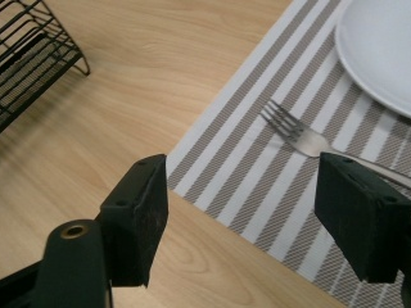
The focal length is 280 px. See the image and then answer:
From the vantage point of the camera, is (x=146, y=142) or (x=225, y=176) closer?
(x=225, y=176)

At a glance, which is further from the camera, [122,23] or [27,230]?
[122,23]

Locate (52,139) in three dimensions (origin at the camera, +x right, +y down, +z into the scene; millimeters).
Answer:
(-160, -15, 298)

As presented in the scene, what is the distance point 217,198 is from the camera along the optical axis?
0.22 meters

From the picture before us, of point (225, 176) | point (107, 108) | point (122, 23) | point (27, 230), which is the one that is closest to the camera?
point (225, 176)

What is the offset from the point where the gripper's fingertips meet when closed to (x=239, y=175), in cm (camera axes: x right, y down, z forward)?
(1.4, 1.1, 11.6)

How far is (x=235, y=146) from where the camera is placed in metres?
0.24

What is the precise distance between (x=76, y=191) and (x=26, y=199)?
52 mm

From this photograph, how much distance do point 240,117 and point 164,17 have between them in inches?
7.50

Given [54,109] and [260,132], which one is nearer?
[260,132]

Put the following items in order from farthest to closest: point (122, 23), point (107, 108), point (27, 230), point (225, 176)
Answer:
point (122, 23) > point (107, 108) > point (27, 230) > point (225, 176)

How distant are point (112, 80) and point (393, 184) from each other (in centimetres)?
29.1

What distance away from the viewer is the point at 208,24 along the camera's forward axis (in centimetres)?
32.7

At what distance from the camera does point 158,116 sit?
278 millimetres

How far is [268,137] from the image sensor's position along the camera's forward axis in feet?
0.78

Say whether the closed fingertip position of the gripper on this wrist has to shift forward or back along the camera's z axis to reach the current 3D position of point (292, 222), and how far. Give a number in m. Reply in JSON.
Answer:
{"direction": "forward", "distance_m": 0.088}

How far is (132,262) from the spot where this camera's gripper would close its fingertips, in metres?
0.06

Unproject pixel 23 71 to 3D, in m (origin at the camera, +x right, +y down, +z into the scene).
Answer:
(-0.234, -0.107, 0.369)

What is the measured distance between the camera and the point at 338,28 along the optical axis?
9.85 inches

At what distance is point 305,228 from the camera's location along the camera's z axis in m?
0.20

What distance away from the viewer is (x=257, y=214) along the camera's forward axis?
8.23 inches

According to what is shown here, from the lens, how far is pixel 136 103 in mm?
294

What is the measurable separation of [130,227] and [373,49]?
0.901ft

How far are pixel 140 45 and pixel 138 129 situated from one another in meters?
0.12

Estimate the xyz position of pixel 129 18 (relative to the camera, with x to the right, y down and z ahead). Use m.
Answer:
(-0.100, -0.178, 0.371)

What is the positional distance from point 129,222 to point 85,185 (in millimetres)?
213

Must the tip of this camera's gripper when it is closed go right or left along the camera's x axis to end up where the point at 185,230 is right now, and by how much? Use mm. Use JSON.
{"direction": "left", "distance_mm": 30}
